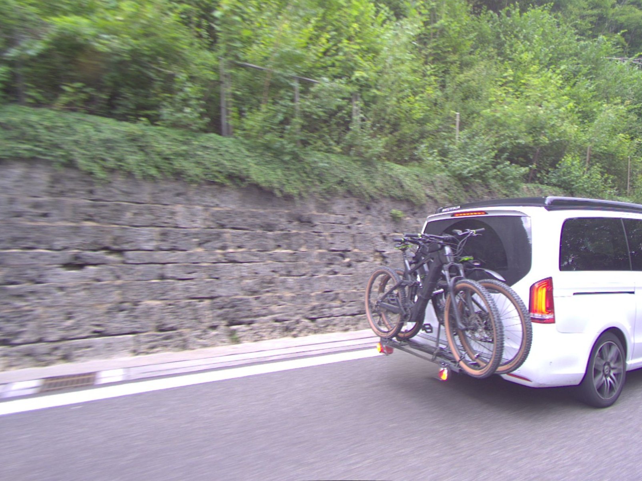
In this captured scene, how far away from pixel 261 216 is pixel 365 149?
8.77 feet

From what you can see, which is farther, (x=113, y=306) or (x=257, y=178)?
(x=257, y=178)

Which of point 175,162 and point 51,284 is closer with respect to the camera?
point 51,284

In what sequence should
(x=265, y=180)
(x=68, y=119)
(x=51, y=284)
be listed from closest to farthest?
1. (x=51, y=284)
2. (x=68, y=119)
3. (x=265, y=180)

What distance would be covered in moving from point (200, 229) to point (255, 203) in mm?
948

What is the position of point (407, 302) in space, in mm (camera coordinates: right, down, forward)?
(637, 437, 2873)

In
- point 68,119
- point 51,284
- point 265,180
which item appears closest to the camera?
point 51,284

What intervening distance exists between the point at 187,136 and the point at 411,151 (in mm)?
5559

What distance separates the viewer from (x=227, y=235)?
587 centimetres

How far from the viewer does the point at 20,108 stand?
5105 mm

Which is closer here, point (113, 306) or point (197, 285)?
point (113, 306)

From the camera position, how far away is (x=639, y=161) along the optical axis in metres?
12.7

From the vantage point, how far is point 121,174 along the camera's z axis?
5480 mm

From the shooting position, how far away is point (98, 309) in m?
4.98

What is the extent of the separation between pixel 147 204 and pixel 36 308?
171 centimetres

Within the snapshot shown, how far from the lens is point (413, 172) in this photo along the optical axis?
787cm

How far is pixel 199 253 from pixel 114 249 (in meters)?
1.03

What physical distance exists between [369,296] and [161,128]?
4.35 meters

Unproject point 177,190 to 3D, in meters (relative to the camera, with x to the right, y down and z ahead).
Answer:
(-2.02, -0.68, 5.74)

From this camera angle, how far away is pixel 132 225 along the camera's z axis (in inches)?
212

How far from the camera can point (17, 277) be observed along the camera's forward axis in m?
4.72

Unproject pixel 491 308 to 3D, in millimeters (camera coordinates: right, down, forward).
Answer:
(1273, 488, 2867)

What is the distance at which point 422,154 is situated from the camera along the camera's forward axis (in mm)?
8123
